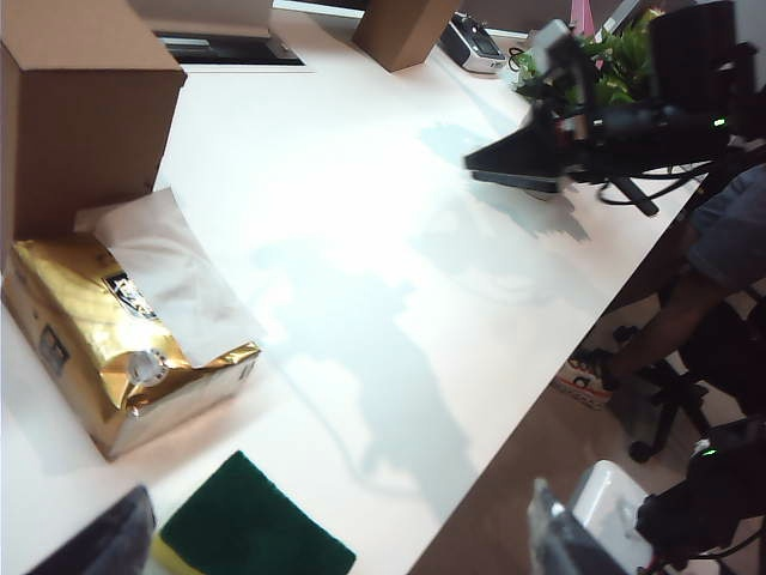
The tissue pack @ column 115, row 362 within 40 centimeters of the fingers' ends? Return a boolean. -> true
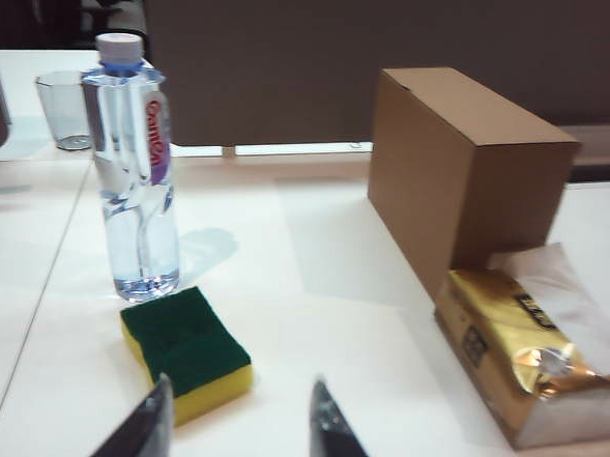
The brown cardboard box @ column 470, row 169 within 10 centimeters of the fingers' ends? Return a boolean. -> false
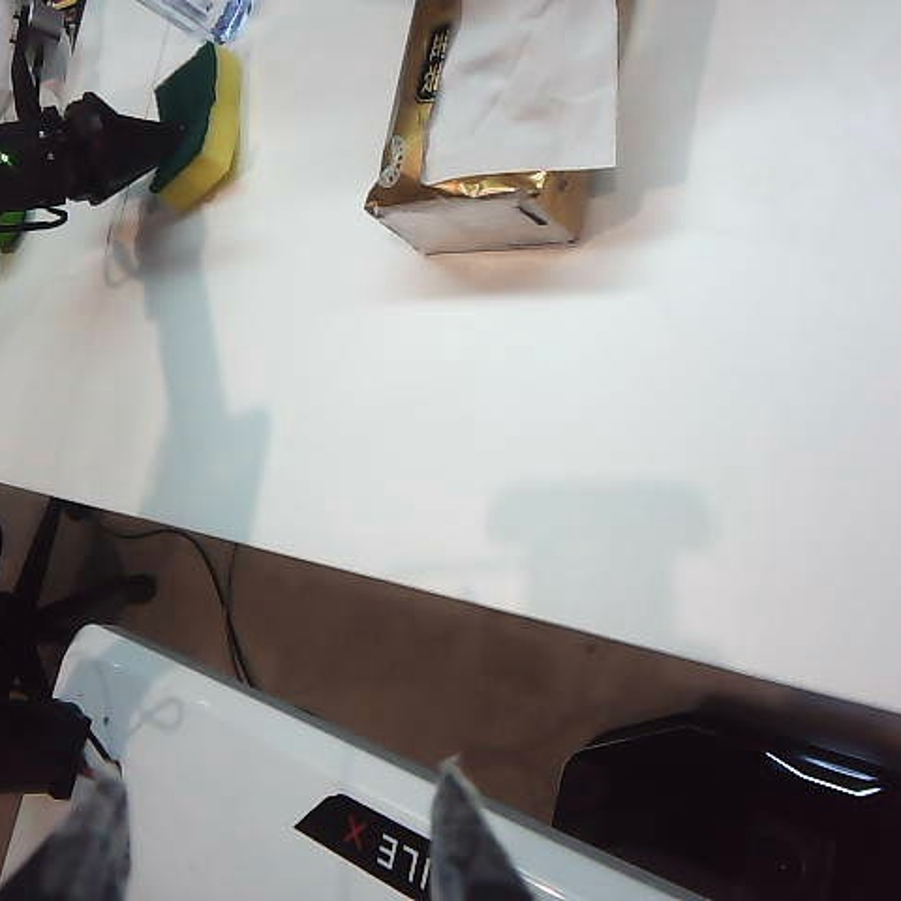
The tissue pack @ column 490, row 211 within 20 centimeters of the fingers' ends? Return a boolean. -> false
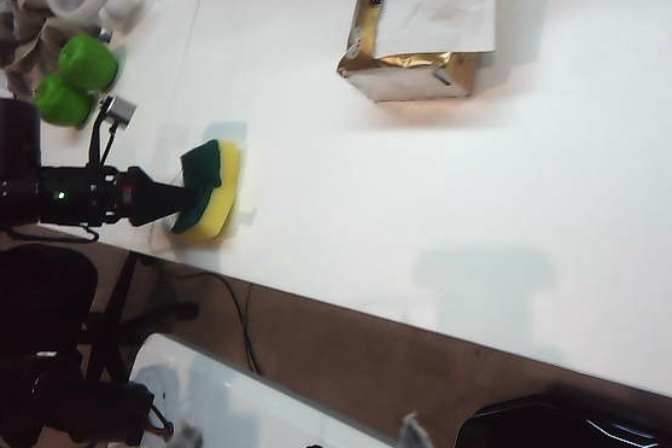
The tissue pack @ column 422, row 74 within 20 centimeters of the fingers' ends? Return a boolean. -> false
